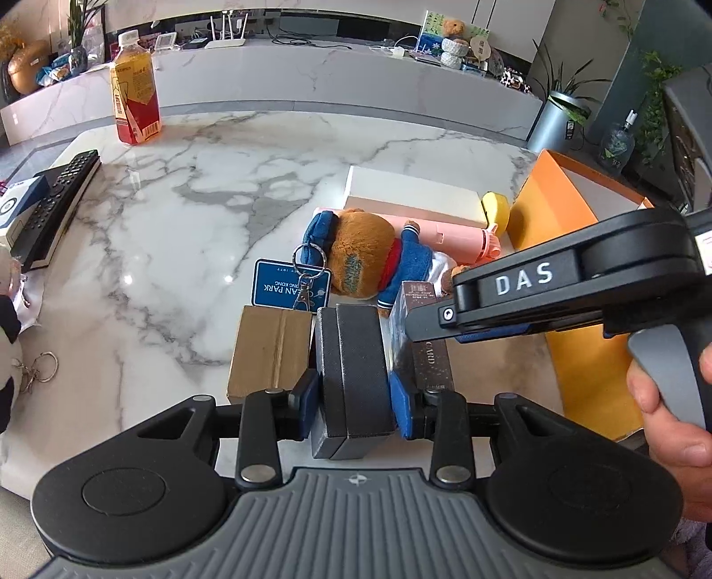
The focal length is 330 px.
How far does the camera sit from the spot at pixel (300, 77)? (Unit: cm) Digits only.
135.1
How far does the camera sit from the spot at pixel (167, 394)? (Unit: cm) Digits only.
20.0
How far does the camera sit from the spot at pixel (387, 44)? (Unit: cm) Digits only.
146.3
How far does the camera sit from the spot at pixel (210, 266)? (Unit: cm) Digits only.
27.3
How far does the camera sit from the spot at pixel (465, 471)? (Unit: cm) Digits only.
5.9
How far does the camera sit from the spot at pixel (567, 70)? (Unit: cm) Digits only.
141.3
